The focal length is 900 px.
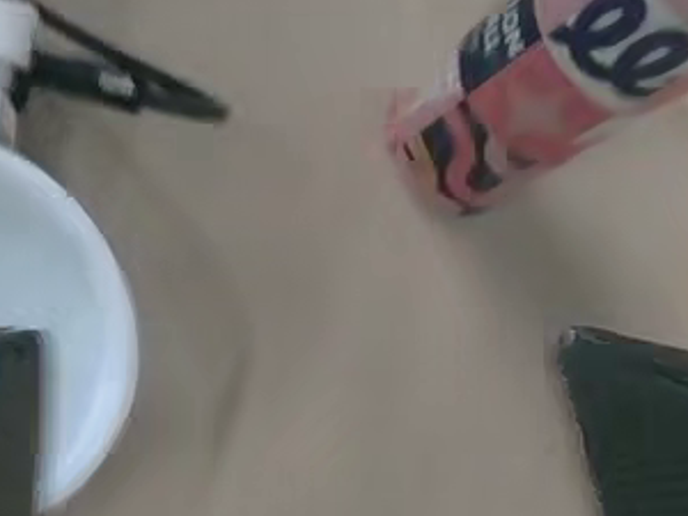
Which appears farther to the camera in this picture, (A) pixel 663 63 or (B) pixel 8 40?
(A) pixel 663 63

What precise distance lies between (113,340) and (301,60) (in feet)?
0.828

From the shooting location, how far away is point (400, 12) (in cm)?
42.7

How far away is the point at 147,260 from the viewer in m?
0.315

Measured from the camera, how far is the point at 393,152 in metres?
0.392

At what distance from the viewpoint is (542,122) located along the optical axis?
0.342 metres

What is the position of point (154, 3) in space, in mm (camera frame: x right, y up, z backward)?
(-76, 102, -355)

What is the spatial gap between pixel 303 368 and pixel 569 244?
6.39 inches

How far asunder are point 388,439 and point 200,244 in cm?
10.2

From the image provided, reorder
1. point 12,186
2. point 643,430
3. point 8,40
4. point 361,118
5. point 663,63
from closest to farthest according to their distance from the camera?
1. point 643,430
2. point 12,186
3. point 8,40
4. point 663,63
5. point 361,118

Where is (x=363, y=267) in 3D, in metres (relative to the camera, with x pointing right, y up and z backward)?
(0.007, -0.004, -0.365)

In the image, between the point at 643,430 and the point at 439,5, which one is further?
the point at 439,5

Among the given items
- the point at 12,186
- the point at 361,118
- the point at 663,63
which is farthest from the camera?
the point at 361,118

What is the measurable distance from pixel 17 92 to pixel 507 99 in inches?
7.73

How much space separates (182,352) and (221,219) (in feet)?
0.185

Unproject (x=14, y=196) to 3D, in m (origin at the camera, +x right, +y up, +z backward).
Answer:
(-0.057, 0.011, -0.150)

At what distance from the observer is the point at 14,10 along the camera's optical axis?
0.623ft

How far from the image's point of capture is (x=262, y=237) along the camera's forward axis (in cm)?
34.4

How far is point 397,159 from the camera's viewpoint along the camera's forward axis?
0.391 m

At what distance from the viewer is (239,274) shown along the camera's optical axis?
13.12 inches

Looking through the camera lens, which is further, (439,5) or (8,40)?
(439,5)

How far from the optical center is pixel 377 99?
401 mm
